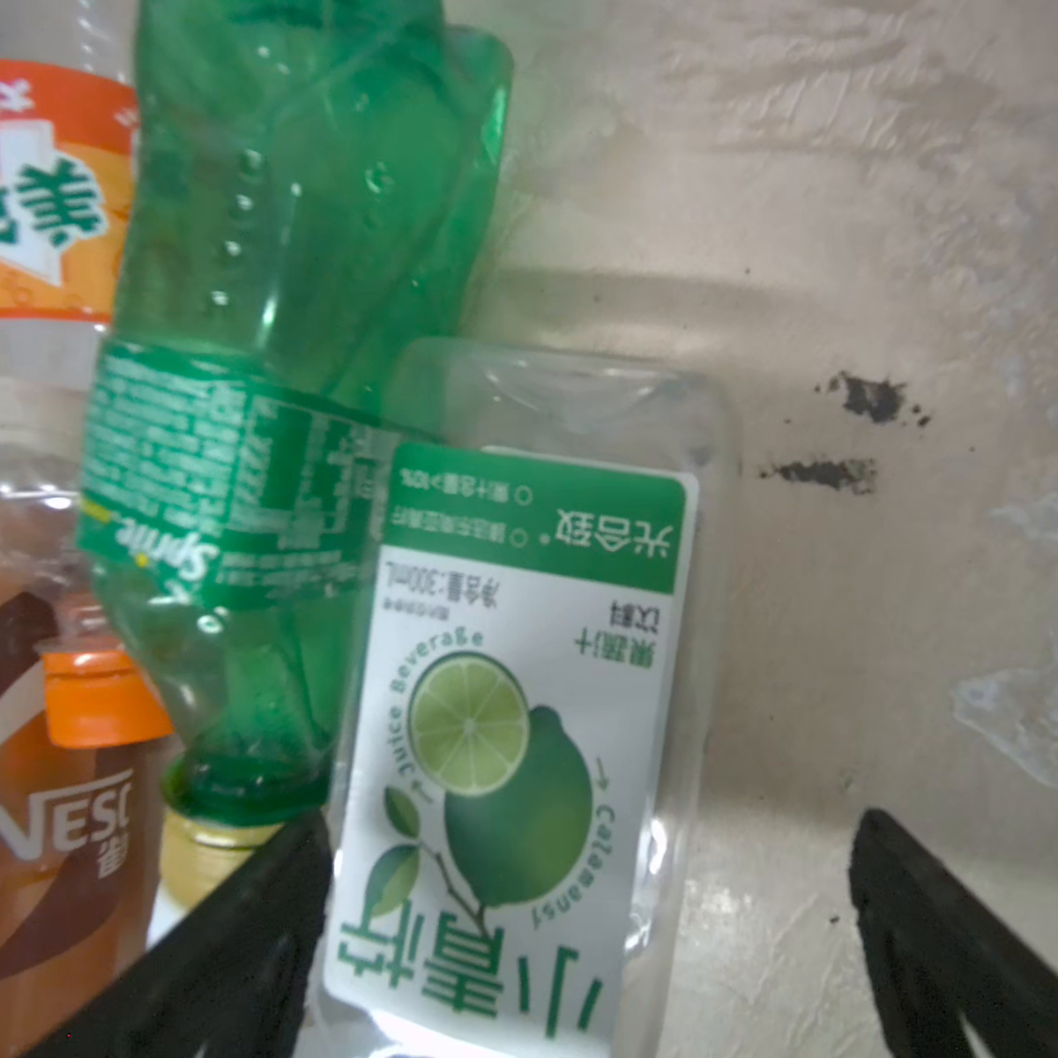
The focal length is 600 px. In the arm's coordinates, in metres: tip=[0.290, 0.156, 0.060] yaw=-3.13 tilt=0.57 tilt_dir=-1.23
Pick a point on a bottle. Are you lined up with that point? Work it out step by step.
Bottle: pixel (323, 112)
Where the gripper would land: (592, 849)
Offset right in the image ≈ -0.038 m
Offset up in the image ≈ 0.109 m
Image right, in the arm's axes = (cos(yaw), sin(yaw)) = (cos(-3.13), sin(-3.13)) = (-1.000, -0.012)
Image up, in the arm's axes = (-sin(yaw), cos(yaw)) = (0.012, -1.000)
Move = offset right × image right + offset up × image up = -0.038 × (-1.000, -0.012) + 0.109 × (0.012, -1.000) = (0.039, -0.109) m
New position = tip + move = (0.290, 0.156) + (0.039, -0.109) = (0.329, 0.047) m
Distance to move = √(0.039² + (-0.109)²) = 0.116 m
Lined up (within 0.02 m)? 0.116 ≥ 0.02, so no
